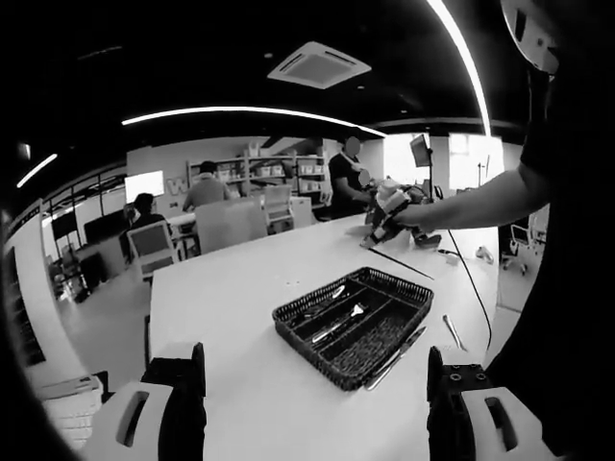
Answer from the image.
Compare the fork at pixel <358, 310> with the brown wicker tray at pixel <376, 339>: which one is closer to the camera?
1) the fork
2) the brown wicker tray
2) the brown wicker tray

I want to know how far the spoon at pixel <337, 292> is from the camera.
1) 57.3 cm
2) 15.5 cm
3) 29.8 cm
1) 57.3 cm

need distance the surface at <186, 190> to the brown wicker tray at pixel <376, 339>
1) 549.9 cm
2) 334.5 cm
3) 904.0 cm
1) 549.9 cm

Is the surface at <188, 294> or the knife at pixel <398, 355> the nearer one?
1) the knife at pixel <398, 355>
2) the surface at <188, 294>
1) the knife at pixel <398, 355>

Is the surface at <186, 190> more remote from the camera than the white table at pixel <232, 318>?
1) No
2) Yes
2) Yes

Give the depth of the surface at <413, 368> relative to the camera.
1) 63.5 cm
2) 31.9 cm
2) 31.9 cm

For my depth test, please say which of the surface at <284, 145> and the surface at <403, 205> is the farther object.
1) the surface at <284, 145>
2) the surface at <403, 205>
1) the surface at <284, 145>

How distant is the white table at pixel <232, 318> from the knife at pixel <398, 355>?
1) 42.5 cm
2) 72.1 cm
1) 42.5 cm

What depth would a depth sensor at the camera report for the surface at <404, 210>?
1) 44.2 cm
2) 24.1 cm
1) 44.2 cm

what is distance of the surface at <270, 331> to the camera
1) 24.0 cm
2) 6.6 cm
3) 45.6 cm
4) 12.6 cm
3) 45.6 cm

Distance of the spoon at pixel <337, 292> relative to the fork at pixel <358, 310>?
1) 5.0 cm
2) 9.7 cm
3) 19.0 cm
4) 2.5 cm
2) 9.7 cm

